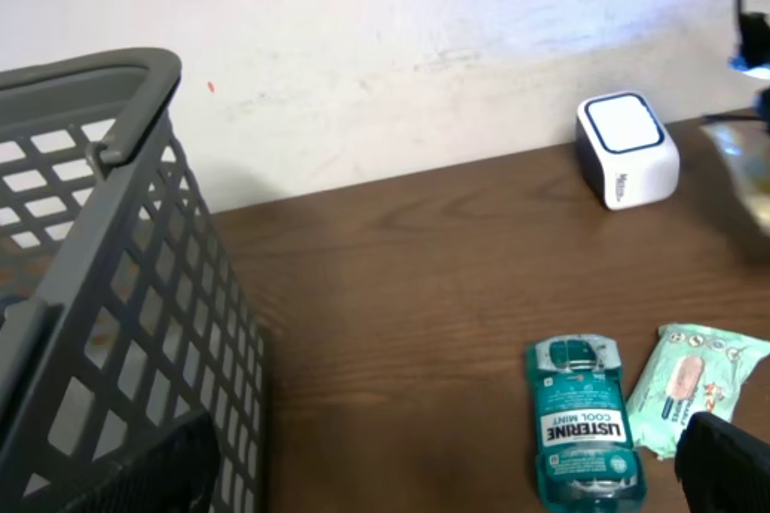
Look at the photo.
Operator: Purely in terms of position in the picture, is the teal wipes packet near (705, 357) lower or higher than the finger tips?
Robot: higher
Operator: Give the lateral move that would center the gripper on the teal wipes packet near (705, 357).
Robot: 20.3 centimetres to the right
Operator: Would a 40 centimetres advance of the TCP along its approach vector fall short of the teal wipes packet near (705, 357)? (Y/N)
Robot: N
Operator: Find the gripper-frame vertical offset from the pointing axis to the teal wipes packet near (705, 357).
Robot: 15.4 centimetres down
